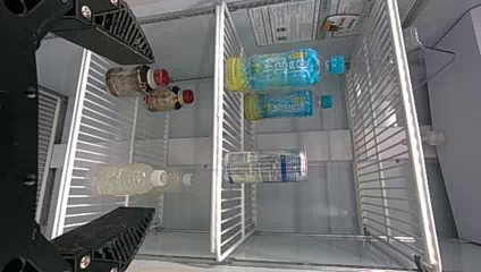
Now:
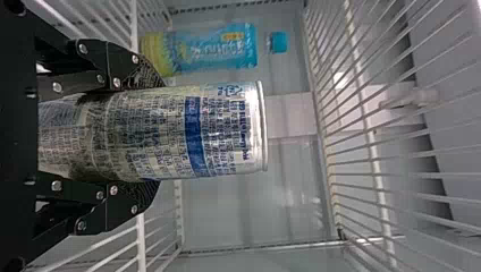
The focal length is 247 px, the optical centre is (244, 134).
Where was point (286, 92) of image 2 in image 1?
[331, 128]
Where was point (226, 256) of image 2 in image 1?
[285, 236]
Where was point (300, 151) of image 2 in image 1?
[339, 171]
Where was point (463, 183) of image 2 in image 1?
[461, 203]
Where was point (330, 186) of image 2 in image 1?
[360, 197]
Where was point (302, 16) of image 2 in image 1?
[345, 75]
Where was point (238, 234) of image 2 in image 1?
[293, 224]
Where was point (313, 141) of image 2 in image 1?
[349, 164]
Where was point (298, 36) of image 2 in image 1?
[342, 89]
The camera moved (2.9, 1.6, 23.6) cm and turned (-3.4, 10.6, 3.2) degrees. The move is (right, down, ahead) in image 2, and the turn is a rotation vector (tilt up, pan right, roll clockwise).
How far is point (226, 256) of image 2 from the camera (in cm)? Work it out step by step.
Same point in image 1: (285, 236)
Lens distortion: small
Corrected for the turn = (285, 236) rotated by (3.4, -10.6, -3.2) degrees = (244, 217)
Shift in y = 217 - 256 = -39 px
Pixels from centre = 217 - 134 = 83 px
Depth = (focal length × move down - pixels from centre × move ahead) / shift = (247 × 1.6 - 83 × 23.6) / (-39) = (395.2 - 1958.8) / (-39) = -1563.6 / (-39) = 40.1 cm
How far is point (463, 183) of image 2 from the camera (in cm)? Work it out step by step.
Same point in image 1: (461, 203)
Lens distortion: small
Corrected for the turn = (461, 203) rotated by (3.4, -10.6, -3.2) degrees = (391, 170)
Shift in x = 391 - 463 = -72 px
Pixels from centre = 391 - 244 = 147 px
Depth = (focal length × move right - pixels from centre × move ahead) / shift = (247 × 2.9 - 147 × 23.6) / (-72) = (716.3 - 3469.2) / (-72) = -2752.9 / (-72) = 38.2 cm
